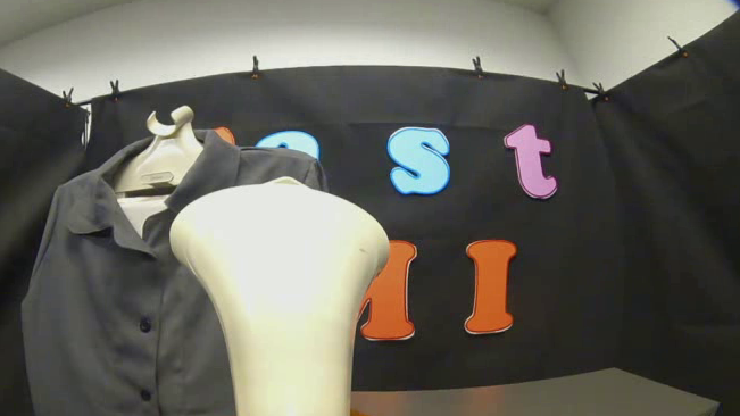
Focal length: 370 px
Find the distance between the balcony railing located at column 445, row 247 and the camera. Not in the image
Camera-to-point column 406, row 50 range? ~73.2 inches
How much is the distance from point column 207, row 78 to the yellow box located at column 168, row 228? No yellow box in this image
